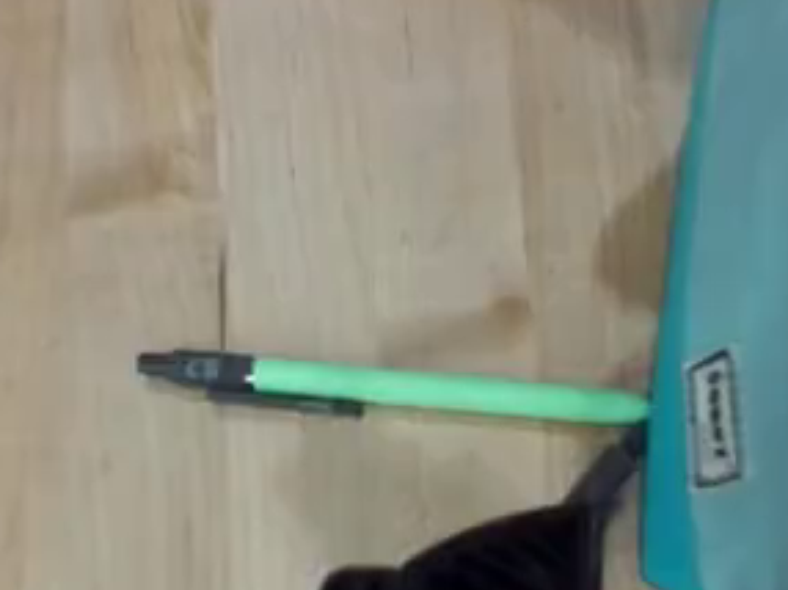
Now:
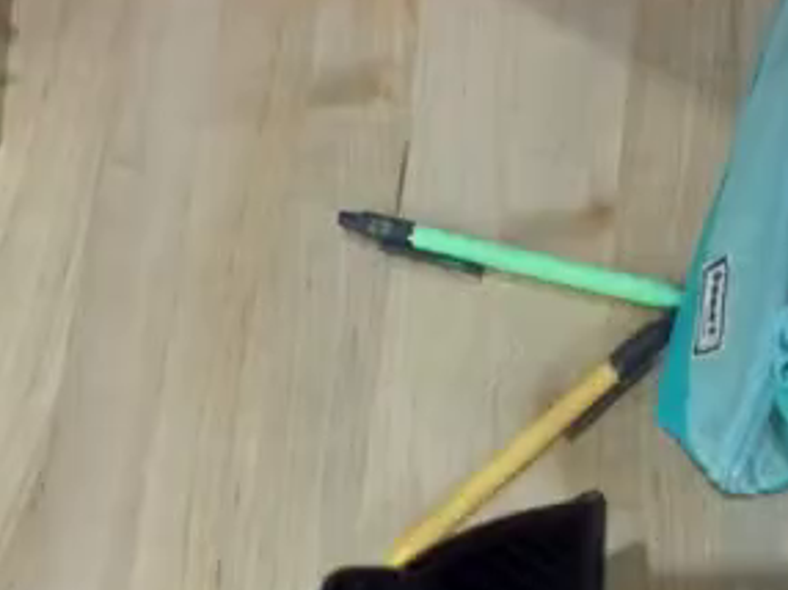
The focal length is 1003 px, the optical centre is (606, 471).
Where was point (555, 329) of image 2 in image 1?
[476, 474]
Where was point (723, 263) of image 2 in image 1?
[722, 358]
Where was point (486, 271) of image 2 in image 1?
[366, 408]
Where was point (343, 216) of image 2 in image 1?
[144, 360]
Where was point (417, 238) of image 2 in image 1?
[260, 377]
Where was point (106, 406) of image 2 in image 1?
out of view
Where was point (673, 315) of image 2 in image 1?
[644, 433]
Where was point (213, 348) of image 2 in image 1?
out of view
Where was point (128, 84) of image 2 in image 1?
out of view
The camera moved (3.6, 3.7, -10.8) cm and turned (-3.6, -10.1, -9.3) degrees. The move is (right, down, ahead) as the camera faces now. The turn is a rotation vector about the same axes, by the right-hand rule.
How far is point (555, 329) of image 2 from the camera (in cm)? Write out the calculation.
Same point in image 1: (476, 474)
Lens distortion: small
With the camera's turn undone = (476, 474) rotated by (3.6, 10.1, 9.3) degrees = (659, 405)
Shift in x = 659 − 555 = 104 px
Pixels from centre = 659 − 606 = 53 px
Depth = (focal length × move right − pixels from centre × move ahead) / shift = (1003 × 3.6 − 53 × (-10.8)) / 104 = (3610.8 − (-572.4)) / 104 = 4183.2 / 104 = 40.2 cm
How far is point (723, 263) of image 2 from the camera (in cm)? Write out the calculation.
Same point in image 1: (722, 358)
Lens distortion: small
With the camera's turn undone = (722, 358) rotated by (3.6, 10.1, 9.3) degrees = (931, 324)
Shift in x = 931 − 723 = 208 px
Pixels from centre = 931 − 606 = 325 px
Depth = (focal length × move right − pixels from centre × move ahead) / shift = (1003 × 3.6 − 325 × (-10.8)) / 208 = (3610.8 − (-3510)) / 208 = 7120.8 / 208 = 34.2 cm
